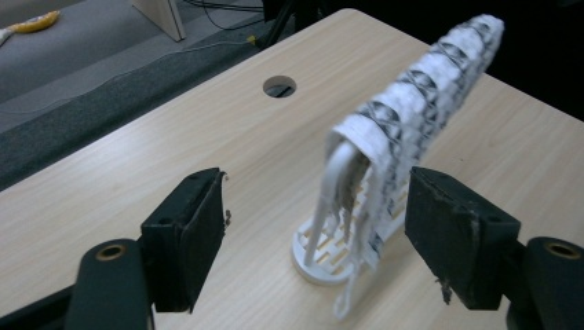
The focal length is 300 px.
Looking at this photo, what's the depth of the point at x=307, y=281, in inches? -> 11 inches.
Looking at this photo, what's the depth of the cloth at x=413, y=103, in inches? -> 6 inches.
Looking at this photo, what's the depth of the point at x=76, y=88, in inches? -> 53 inches.
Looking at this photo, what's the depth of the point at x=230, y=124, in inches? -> 16 inches.
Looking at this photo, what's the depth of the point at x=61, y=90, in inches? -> 53 inches.
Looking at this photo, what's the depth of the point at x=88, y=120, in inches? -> 49 inches.
